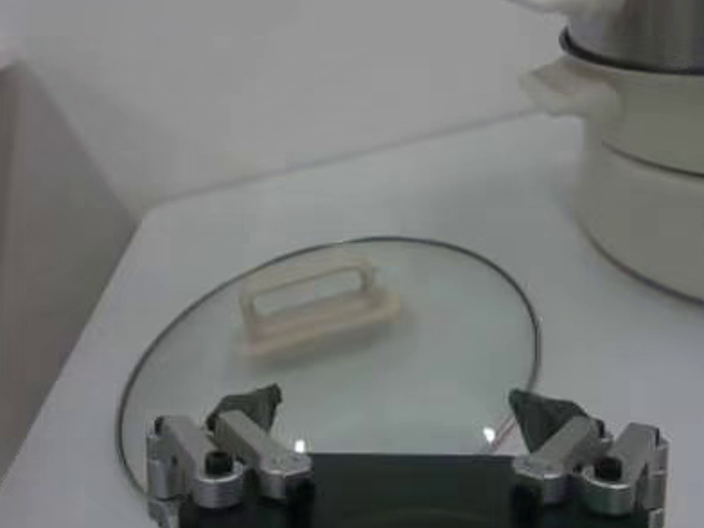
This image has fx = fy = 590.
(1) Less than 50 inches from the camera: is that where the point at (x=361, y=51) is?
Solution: yep
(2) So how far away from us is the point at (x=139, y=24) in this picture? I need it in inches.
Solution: 24.3 inches
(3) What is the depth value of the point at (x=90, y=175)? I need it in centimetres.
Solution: 69.6 centimetres
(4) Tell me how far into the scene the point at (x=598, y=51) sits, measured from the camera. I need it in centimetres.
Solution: 33.7 centimetres
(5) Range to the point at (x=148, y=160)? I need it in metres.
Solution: 0.691 metres
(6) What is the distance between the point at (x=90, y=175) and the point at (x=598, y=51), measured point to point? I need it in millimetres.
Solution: 575 millimetres
